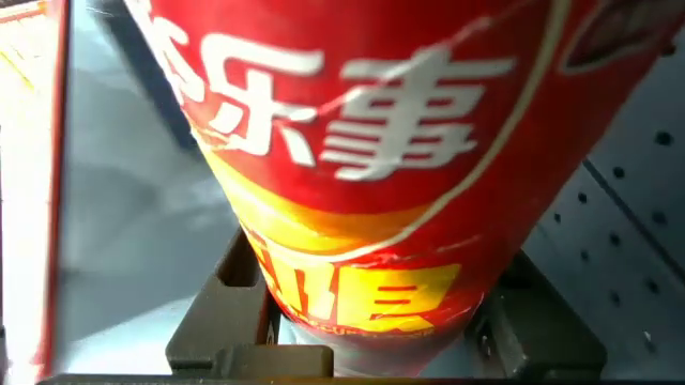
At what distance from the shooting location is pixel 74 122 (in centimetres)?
27.7

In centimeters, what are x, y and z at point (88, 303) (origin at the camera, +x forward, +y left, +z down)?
(20.8, 15.3, 6.9)

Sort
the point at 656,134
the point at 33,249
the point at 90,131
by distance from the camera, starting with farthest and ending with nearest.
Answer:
1. the point at 90,131
2. the point at 33,249
3. the point at 656,134

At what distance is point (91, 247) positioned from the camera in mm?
226

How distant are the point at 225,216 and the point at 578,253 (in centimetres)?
21.5

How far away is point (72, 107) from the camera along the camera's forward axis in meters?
0.285

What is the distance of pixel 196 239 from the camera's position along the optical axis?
23.1cm

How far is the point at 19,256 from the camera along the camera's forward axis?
0.715 feet

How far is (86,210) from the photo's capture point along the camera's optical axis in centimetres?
23.9

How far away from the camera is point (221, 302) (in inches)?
3.20

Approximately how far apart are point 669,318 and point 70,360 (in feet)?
0.992

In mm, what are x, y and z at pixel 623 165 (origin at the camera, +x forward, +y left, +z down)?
(156, -124, -10)

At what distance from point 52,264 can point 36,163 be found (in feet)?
0.281

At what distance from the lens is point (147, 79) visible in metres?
0.196

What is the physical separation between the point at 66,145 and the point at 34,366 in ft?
0.513

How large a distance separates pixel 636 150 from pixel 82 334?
0.295 m

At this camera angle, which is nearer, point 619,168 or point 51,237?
point 619,168

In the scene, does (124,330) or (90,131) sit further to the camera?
(90,131)

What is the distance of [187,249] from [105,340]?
0.065m

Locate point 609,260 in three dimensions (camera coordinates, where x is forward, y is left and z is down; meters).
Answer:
(0.176, -0.133, 0.036)

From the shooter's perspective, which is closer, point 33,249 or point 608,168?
point 608,168

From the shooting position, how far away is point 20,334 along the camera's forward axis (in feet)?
0.641

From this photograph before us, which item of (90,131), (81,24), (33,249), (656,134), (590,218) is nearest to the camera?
(656,134)
